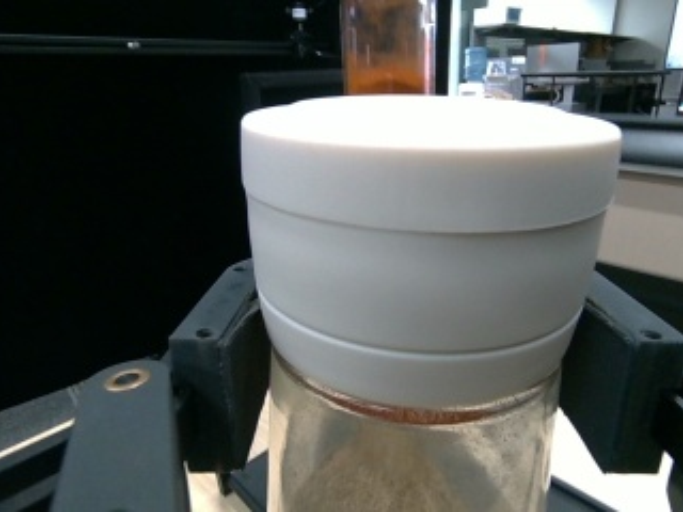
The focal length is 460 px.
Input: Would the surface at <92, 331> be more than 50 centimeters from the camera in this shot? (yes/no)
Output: Yes.
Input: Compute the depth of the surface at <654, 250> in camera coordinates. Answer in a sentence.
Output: The z-distance from the camera to the surface at <654, 250> is 1.428 meters.
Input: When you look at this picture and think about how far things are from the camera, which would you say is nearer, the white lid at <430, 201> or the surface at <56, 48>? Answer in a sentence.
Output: Between the white lid at <430, 201> and the surface at <56, 48>, the one closer to the camera is the white lid at <430, 201>.
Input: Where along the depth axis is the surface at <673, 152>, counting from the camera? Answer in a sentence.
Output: In camera coordinates, the surface at <673, 152> has a depth of 1.340 meters.
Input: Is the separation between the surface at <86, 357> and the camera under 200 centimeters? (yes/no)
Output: Yes.
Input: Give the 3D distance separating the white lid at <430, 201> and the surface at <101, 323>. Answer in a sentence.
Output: The segment joining the white lid at <430, 201> and the surface at <101, 323> has a length of 1.371 meters.
